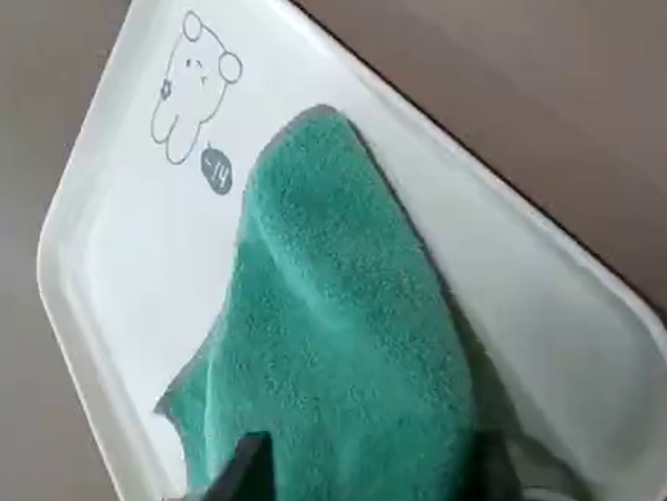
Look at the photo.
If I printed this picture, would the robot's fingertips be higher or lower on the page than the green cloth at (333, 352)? lower
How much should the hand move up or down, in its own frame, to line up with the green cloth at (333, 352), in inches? up 0.9 in
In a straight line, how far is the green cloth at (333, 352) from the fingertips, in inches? 1.2 in
